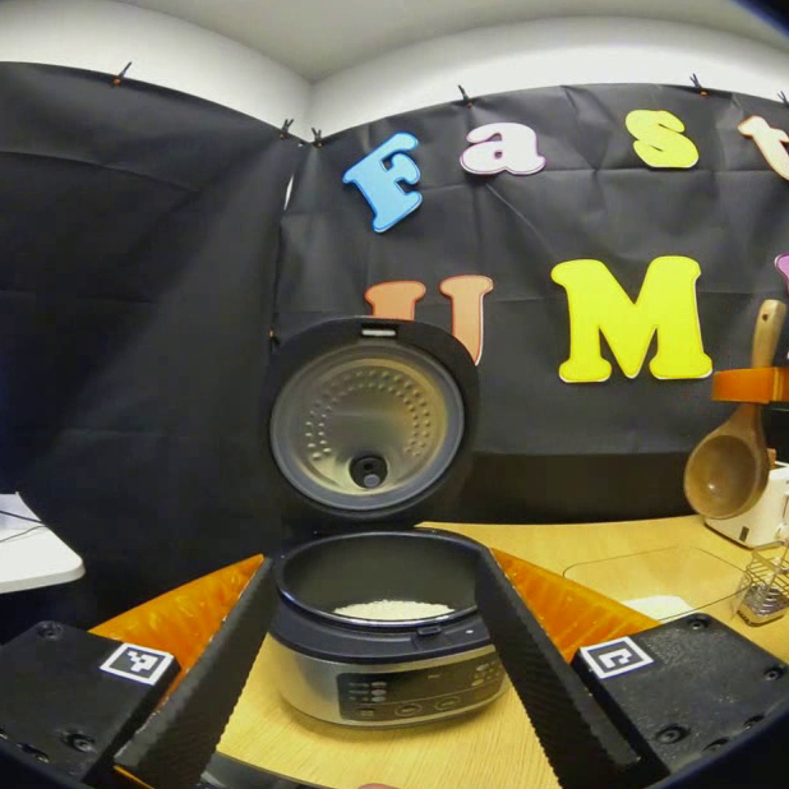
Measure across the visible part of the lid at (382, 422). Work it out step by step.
True span ~ 19.5 cm
Endpoints: (264, 426), (474, 419)
Span in pixels = sqrt((474 - 264)**2 + (426 - 419)**2) = 210 px
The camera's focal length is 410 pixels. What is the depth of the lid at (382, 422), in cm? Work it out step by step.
Depth = focal length * true span / span in pixels = 410 * 19.5 / 210 = 38.1 cm
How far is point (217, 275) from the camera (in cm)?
95.2
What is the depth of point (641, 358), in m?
0.674
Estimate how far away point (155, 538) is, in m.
0.816
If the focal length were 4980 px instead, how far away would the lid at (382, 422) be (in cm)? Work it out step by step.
Depth = focal length * true span / span in pixels = 4980 * 19.5 / 210 = 462.4 cm
